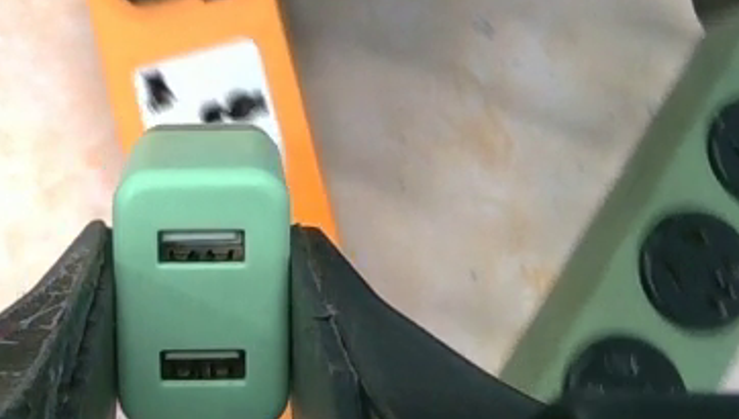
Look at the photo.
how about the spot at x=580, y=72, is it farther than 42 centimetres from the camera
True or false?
False
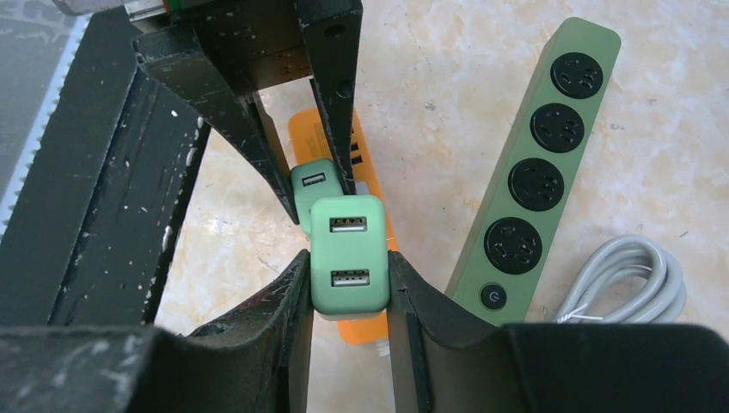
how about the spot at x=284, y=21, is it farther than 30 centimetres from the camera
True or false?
False
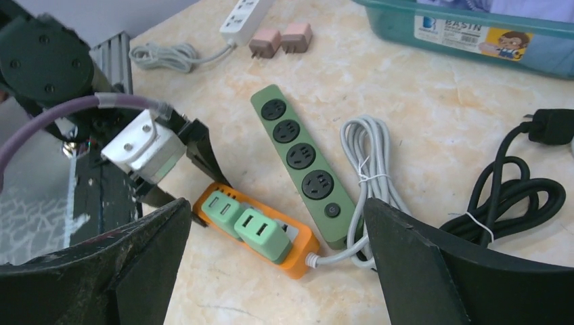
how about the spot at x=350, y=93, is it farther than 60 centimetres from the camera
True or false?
False
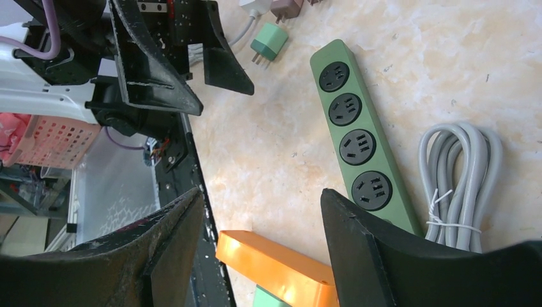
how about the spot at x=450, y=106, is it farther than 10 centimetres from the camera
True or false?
True
